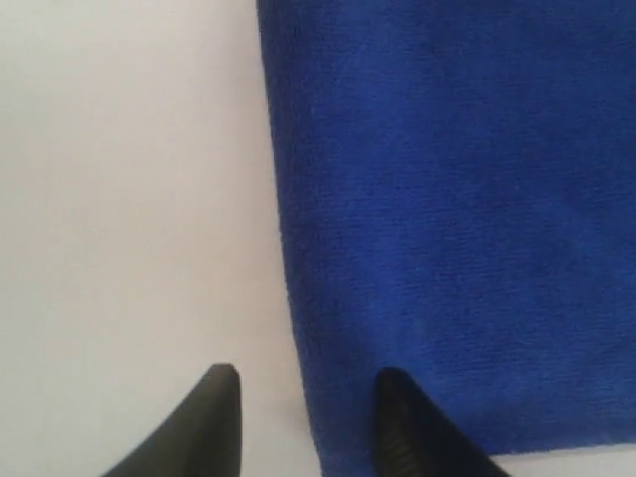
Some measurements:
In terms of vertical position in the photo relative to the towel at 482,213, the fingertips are further down.
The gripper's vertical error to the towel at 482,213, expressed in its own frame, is 0.033 metres up.
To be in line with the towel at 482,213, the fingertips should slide 0.043 metres right.
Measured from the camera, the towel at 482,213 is 0.137 metres away.
